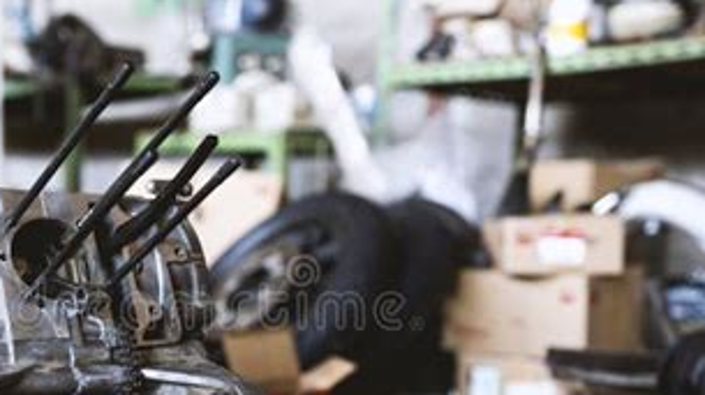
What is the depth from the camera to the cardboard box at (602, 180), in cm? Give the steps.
Opposite edges: (529, 175), (662, 175)
True span across the view ≈ 33.1 cm
Apparent span = 662 - 529 = 133 px
Focal length ≈ 1190 px
Depth = focal length * true span / apparent span = 1190 * 33.1 / 133 = 296.2 cm
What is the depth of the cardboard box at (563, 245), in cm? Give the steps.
Opposite edges: (486, 244), (625, 244)
True span across the view ≈ 32.7 cm
Apparent span = 625 - 486 = 139 px
Depth = focal length * true span / apparent span = 1190 * 32.7 / 139 = 279.9 cm
